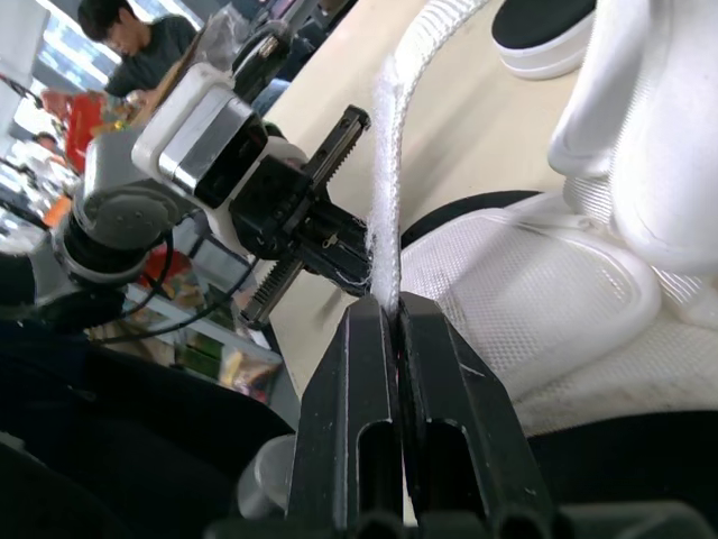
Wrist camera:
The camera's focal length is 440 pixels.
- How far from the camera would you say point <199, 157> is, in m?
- 0.165 m
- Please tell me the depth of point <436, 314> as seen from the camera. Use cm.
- 8.1 cm
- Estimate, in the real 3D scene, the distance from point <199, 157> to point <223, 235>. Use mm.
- 59 mm
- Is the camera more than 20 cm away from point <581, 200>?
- no
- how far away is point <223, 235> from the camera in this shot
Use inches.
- 8.6 in
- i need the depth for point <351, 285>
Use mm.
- 202 mm
